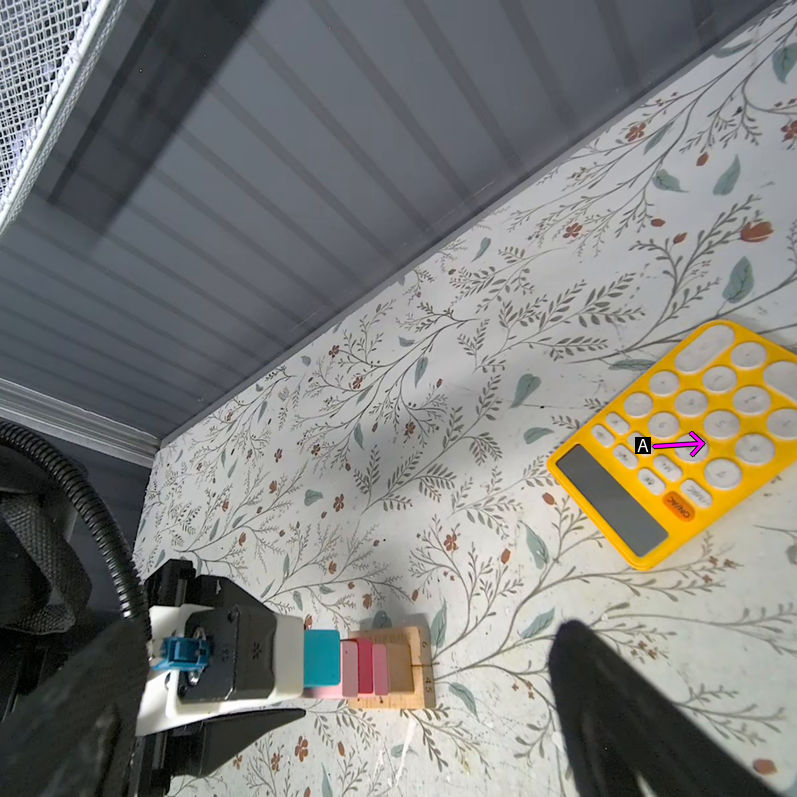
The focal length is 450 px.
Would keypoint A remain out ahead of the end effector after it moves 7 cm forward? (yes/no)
Yes.
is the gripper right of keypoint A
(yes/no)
No.
